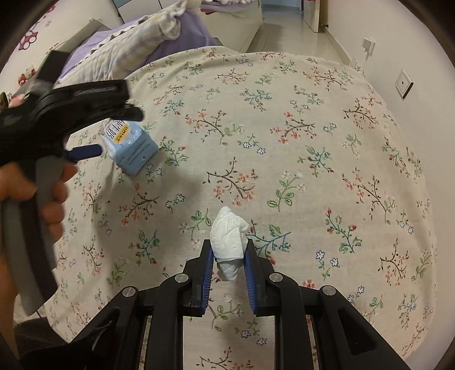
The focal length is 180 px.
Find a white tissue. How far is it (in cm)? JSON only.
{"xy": [229, 229], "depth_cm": 11.3}
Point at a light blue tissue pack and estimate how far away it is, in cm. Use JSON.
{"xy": [130, 147], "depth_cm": 16.6}
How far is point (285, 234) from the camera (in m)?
0.154
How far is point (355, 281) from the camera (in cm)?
12.5
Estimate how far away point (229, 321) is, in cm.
13.4
